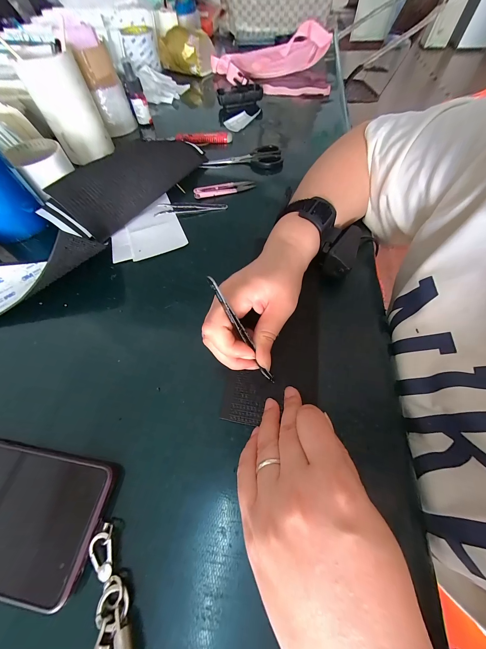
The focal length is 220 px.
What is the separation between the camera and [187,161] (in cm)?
39.9

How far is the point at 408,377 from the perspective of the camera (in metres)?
0.213

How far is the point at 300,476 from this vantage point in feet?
0.391

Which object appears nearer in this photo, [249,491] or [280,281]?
[249,491]

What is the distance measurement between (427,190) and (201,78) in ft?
2.572

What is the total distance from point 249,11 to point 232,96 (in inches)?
23.72

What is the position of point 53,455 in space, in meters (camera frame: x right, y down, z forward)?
(-0.156, 0.107, 0.183)

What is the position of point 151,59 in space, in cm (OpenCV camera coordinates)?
(-25.7, -74.7, 62.7)

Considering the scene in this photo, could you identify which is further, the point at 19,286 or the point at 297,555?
the point at 19,286

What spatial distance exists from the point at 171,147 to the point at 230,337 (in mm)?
402

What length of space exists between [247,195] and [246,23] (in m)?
0.933

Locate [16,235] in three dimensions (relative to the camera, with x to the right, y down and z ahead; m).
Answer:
(-0.335, -0.131, 0.329)

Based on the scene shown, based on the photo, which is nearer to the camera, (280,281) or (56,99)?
(280,281)

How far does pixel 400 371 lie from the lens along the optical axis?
0.721 feet

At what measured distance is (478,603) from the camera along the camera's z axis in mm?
164

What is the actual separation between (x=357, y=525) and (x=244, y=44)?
1.276 meters

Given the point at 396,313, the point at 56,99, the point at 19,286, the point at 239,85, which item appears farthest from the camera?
the point at 239,85

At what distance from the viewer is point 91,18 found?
63.9 cm

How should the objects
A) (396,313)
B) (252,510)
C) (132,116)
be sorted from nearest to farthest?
(252,510) < (396,313) < (132,116)

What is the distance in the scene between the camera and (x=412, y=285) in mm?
223

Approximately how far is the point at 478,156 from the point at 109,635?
1.364 feet

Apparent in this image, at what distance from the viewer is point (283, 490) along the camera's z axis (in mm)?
119

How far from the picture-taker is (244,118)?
0.499m
